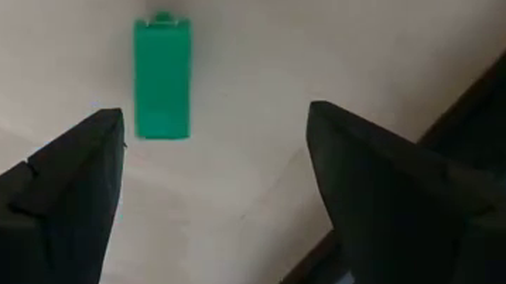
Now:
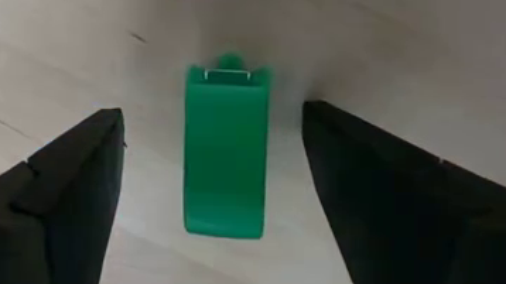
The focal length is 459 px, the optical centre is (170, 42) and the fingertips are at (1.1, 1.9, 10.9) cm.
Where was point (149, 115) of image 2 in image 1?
[102, 52]
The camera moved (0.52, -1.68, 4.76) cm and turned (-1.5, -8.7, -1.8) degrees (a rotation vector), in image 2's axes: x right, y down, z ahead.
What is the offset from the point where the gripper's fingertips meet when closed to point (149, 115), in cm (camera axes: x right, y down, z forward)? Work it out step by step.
In image 1: (102, 52)
Lens distortion: small
Corrected for the turn = (102, 52) rotated by (1.5, 8.7, 1.8) degrees = (172, 39)
Shift in y = 39 - 115 = -76 px
Pixels from centre = 39 - 42 = -3 px
Depth = (focal length * move down - pixels from centre * move ahead) / shift = (459 * (-1.68) - (-3) * 4.76) / (-76) = (-771.12 - (-14.28)) / (-76) = -756.84 / (-76) = 10.0 cm
Right of the camera = (x - centre x) * depth / focal length = (149 - 170) * 10.0 / 459 = -0.5 cm
Down from the camera = (y - centre y) * depth / focal length = (115 - 42) * 10.0 / 459 = 1.6 cm
Offset = (right, down, depth) - fingertips = (-0.5, 1.6, 10.0) - (1.1, 1.9, 10.9) = (-1.6, -0.3, -0.9) cm
If I closed now, would that point be between the fingertips? yes
